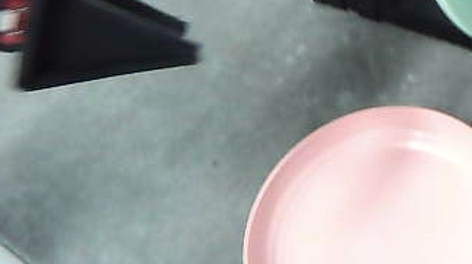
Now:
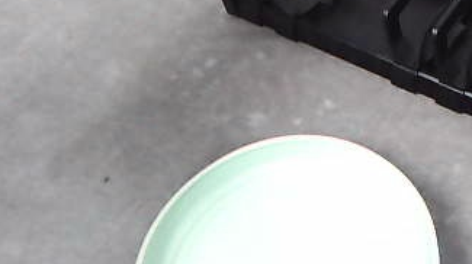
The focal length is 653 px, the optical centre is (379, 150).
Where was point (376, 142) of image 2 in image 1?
[460, 111]
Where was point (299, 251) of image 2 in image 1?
[389, 219]
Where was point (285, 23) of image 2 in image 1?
[367, 5]
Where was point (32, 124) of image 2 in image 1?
[149, 118]
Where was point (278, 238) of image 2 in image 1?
[368, 208]
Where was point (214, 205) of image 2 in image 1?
[308, 180]
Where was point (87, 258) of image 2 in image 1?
[201, 235]
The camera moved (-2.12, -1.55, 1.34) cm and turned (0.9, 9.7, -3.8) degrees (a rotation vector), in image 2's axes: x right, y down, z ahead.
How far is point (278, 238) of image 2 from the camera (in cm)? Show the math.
Match in image 1: (368, 208)
Lens distortion: small
Corrected for the turn = (368, 208) rotated by (-0.9, -9.7, 3.8) degrees = (252, 215)
Shift in x = 252 − 278 = -26 px
Pixels from centre = 252 − 379 = -127 px
Depth = (focal length × move right − pixels from centre × move ahead) ÷ shift = (653 × (-2.12) − (-127) × 1.34) ÷ (-26) = (-1384.36 − (-170.18)) ÷ (-26) = -1214.18 ÷ (-26) = 46.7 cm
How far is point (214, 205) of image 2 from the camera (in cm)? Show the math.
Match in image 1: (308, 180)
Lens distortion: small
Corrected for the turn = (308, 180) rotated by (-0.9, -9.7, 3.8) degrees = (191, 183)
Shift in x = 191 − 214 = -23 px
Pixels from centre = 191 − 379 = -188 px
Depth = (focal length × move right − pixels from centre × move ahead) ÷ shift = (653 × (-2.12) − (-188) × 1.34) ÷ (-23) = (-1384.36 − (-251.92)) ÷ (-23) = -1132.44 ÷ (-23) = 49.2 cm
